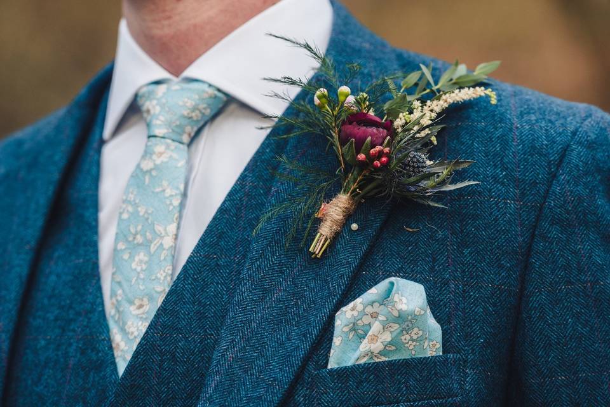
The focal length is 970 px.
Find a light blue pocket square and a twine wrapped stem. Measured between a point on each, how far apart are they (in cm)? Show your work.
Light blue pocket square: pixel (386, 325), depth ≈ 62.0 cm
Twine wrapped stem: pixel (332, 222), depth ≈ 63.6 cm
Difference across the image ≈ 7.3 cm
Depth difference = 63.6 − 62.0 = 1.6 cm
Straight-line distance = √(difference across the image² + depth difference²) = √(7.3² + 1.6²) = 7.5 cm
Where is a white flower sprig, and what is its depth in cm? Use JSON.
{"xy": [438, 107], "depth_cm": 65.9}
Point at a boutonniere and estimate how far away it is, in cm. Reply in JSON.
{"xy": [373, 140], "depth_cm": 62.7}
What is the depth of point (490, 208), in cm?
64.6
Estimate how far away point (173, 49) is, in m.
0.75
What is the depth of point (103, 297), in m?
0.70
